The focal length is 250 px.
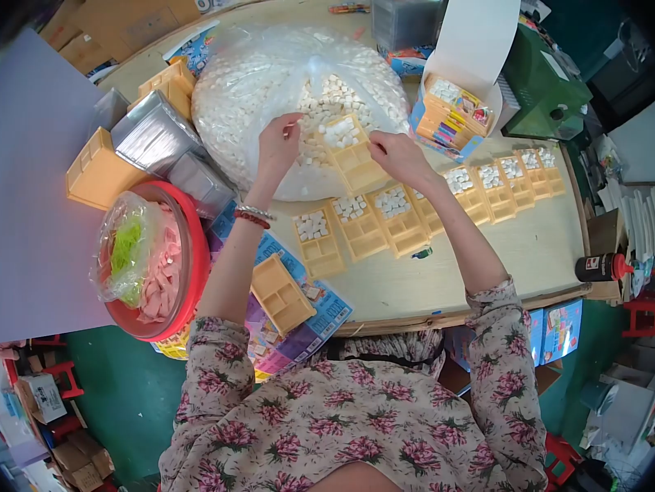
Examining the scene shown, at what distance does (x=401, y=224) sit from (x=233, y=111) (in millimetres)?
406

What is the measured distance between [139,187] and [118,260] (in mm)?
164

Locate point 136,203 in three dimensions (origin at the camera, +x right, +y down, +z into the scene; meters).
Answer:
(-0.340, -0.079, 0.348)

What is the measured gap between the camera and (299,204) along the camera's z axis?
1.628 feet

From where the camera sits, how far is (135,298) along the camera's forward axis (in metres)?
0.396

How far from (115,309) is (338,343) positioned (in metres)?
0.488

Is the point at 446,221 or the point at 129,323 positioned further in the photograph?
the point at 129,323

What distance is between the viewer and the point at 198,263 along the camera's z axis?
391mm

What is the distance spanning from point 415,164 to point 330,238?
230mm

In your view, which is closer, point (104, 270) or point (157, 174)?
point (104, 270)

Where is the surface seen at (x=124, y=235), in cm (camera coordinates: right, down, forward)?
(-41.9, -2.6, 39.3)

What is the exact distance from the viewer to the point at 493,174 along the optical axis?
0.468 meters

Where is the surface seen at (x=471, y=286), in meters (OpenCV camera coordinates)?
(0.202, 0.055, 0.306)

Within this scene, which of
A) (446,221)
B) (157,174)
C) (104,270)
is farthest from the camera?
(157,174)

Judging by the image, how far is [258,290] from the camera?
1.490ft

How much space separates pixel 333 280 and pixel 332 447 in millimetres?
334

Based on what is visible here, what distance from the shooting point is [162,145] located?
0.411m

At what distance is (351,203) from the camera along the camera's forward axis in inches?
19.36

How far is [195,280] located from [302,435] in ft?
0.998

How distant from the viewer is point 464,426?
0.164 meters

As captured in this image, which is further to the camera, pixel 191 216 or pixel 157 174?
pixel 157 174

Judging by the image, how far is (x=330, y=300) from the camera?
482mm

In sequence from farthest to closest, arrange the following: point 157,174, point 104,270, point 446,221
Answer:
point 157,174
point 104,270
point 446,221
